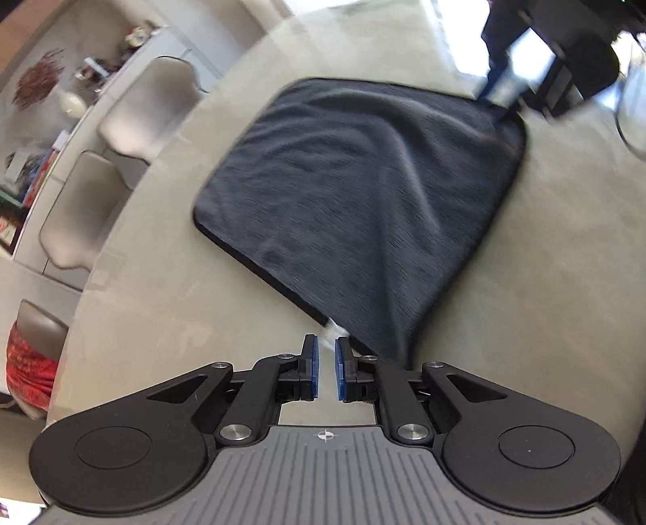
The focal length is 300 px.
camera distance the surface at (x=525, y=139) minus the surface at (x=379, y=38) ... -16.3cm
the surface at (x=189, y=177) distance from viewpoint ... 45.5cm
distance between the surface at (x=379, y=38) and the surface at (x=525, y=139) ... 32.1cm
